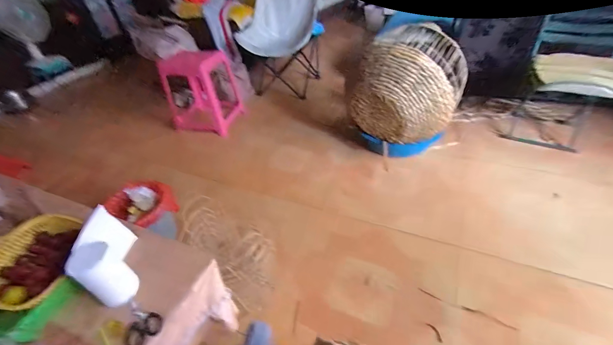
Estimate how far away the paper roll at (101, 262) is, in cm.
61.2
